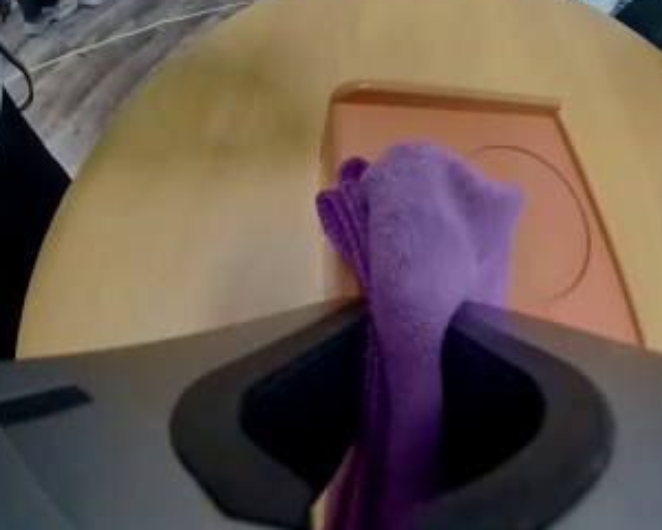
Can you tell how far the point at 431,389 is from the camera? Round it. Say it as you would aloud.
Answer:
ten centimetres
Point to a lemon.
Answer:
not found
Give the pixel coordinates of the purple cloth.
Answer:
424,235
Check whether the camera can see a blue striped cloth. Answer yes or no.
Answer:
no
